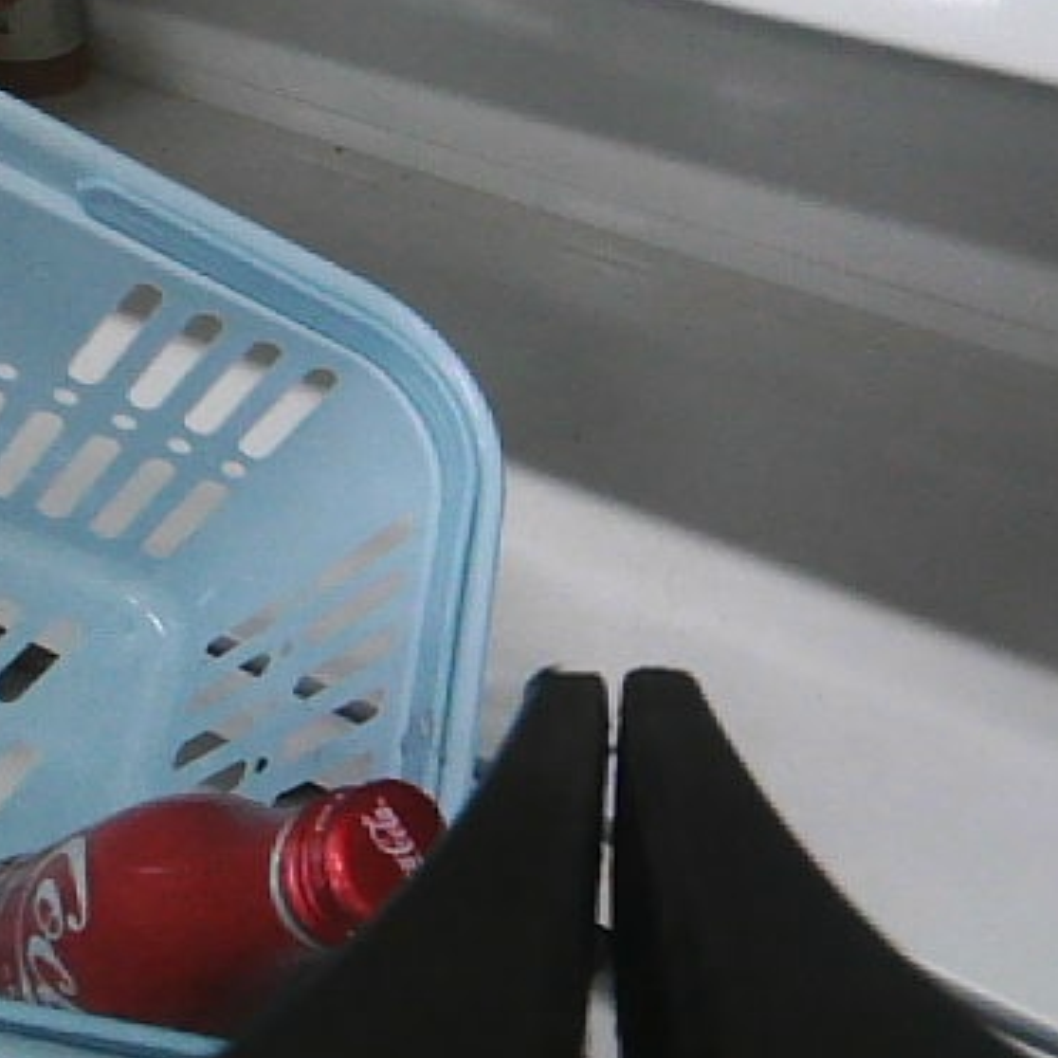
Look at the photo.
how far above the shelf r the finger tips 26.8 centimetres
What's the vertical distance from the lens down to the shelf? 36.3 centimetres
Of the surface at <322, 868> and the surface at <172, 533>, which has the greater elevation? The surface at <322, 868>
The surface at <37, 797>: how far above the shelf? 4.1 centimetres
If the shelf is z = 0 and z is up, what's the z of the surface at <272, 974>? 14.6 centimetres
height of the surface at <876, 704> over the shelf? 0.0 centimetres
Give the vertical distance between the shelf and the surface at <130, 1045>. 16.8 centimetres
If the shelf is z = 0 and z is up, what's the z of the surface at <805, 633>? 0.0 centimetres
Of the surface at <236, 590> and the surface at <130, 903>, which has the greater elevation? The surface at <130, 903>
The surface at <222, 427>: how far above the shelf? 11.9 centimetres
